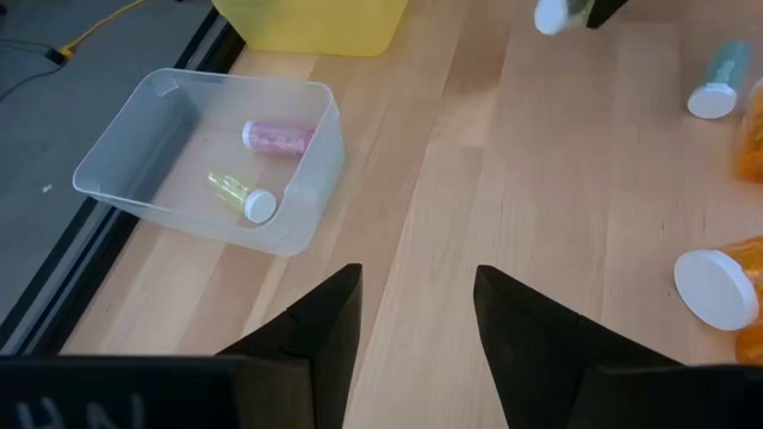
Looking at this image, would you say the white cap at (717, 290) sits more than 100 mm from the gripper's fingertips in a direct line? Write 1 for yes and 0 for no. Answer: 1
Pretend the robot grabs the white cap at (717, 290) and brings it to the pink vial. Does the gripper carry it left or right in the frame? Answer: left
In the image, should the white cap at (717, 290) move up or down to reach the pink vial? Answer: up
